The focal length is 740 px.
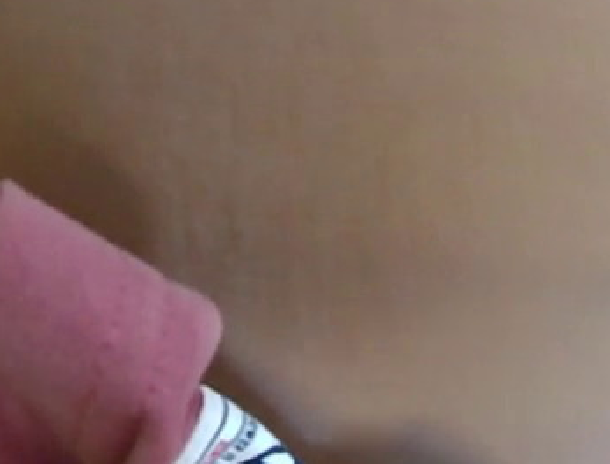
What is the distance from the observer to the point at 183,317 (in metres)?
0.08

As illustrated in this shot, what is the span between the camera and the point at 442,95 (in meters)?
0.12

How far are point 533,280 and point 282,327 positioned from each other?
0.05m

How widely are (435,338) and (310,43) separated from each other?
0.06 meters

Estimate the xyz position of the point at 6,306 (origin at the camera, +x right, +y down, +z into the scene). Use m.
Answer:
(-0.033, 0.009, 0.079)

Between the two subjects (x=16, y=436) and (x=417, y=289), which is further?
(x=417, y=289)

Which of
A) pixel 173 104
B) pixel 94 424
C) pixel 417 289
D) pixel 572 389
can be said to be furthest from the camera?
pixel 572 389

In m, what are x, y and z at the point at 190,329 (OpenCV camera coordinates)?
(-0.013, 0.011, 0.083)

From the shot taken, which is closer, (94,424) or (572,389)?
(94,424)

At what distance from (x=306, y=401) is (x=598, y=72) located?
0.285 feet

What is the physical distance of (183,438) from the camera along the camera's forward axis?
0.08 m

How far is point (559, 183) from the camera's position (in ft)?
0.45

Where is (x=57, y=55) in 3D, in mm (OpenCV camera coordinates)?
(-32, -23, 91)

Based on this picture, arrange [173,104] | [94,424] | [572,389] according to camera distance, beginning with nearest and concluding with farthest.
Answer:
[94,424]
[173,104]
[572,389]

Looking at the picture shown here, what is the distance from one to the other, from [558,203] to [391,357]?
1.80 inches

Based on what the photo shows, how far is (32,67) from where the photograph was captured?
0.09m

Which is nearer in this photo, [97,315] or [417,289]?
[97,315]

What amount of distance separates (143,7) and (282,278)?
0.145 ft

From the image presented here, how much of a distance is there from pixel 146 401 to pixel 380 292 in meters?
0.05

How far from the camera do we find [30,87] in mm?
90

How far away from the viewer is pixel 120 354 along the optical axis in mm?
80

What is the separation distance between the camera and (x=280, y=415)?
0.12 metres

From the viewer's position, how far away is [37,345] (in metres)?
0.08
